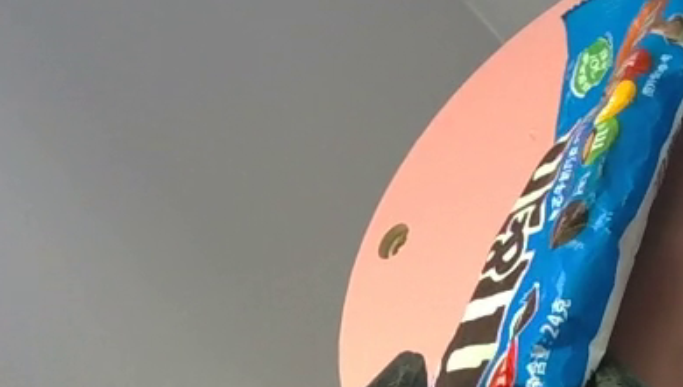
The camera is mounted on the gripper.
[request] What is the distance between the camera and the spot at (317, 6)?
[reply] 63.7 centimetres
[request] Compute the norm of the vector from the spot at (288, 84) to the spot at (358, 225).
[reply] 12.6 centimetres
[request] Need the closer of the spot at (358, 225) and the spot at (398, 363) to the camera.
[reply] The spot at (398, 363)
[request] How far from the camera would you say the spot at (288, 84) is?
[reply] 62.9 centimetres
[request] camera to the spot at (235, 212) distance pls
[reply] 61.5 centimetres
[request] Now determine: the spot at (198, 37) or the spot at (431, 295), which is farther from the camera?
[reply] The spot at (198, 37)
